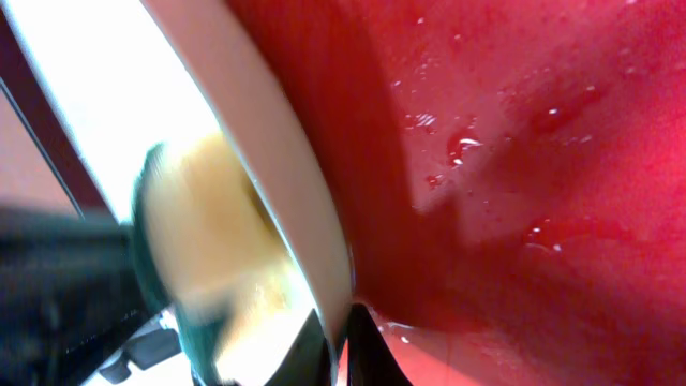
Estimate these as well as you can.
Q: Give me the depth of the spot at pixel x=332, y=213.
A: 84 mm
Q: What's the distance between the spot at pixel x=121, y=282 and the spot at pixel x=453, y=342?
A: 95 mm
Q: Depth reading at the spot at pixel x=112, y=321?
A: 103 mm
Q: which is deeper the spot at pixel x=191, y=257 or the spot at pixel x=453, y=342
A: the spot at pixel x=191, y=257
